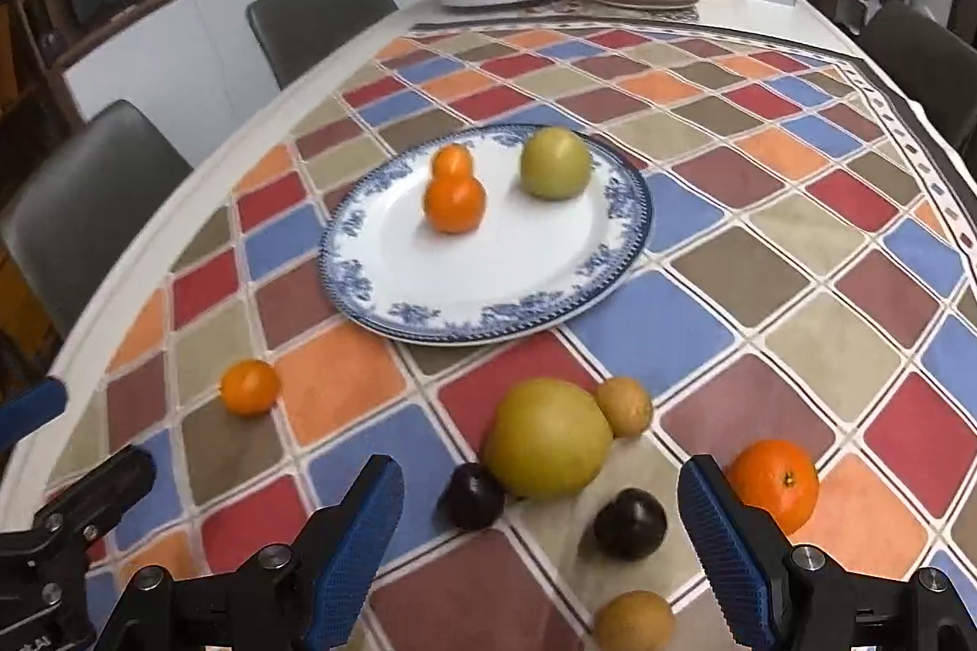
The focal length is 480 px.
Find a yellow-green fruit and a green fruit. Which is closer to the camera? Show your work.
Yellow-green fruit: at (548, 442), depth ≈ 16.8 cm
Green fruit: at (557, 164), depth ≈ 29.0 cm
Comparison: 16.8 < 29.0
Closer to the camera: yellow-green fruit
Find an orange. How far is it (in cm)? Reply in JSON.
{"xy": [771, 474], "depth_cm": 16.1}
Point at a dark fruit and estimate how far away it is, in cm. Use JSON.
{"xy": [630, 527], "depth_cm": 16.3}
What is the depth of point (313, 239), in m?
0.318
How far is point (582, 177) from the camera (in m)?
0.299
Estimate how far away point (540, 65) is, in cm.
48.3
